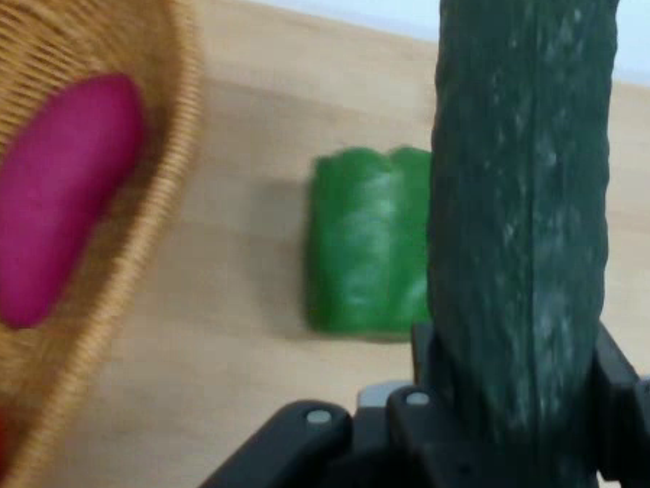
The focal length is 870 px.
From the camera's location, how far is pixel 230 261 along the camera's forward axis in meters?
0.41

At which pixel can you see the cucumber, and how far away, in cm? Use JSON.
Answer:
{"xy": [529, 167], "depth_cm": 16.0}

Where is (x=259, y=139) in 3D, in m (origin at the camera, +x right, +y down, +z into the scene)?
(-0.032, -0.051, 0.431)

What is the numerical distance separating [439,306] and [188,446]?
0.24 meters

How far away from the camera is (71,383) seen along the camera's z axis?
1.052ft

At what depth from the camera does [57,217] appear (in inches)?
14.53

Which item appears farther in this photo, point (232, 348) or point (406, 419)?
point (232, 348)

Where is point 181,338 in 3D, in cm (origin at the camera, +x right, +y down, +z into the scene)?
(-6.5, 4.3, 40.2)

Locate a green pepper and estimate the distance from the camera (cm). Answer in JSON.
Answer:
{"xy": [368, 244], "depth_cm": 35.1}

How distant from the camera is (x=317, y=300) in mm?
355

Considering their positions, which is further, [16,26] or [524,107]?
[16,26]

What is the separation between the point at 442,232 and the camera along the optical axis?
0.17 metres

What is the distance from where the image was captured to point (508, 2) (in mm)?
163

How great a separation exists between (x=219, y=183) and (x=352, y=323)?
11.3cm

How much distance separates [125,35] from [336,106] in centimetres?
10.5

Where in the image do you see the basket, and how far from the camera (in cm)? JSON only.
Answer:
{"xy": [120, 9], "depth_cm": 42.0}

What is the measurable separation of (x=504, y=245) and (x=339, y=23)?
311mm

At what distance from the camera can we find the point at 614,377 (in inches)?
6.16

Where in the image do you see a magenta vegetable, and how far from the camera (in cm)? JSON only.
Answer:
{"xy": [57, 197], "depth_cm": 36.8}

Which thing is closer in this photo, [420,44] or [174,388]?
[174,388]

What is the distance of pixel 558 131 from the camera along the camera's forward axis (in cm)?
16.0
